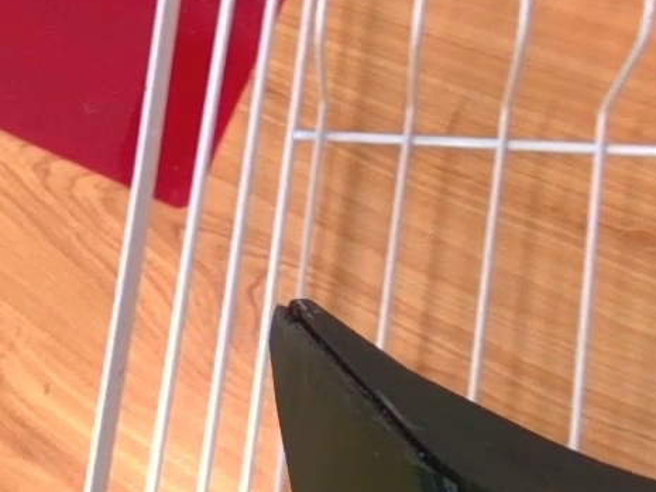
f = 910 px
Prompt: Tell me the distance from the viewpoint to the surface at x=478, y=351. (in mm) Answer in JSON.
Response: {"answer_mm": 339}

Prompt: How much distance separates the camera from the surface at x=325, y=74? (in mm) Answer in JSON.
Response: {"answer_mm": 368}

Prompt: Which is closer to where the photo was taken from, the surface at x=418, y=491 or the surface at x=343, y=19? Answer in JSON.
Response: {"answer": "surface at x=418, y=491"}

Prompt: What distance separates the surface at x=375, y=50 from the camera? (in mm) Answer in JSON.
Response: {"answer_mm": 365}

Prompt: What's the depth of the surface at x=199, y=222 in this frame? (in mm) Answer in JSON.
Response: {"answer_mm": 369}

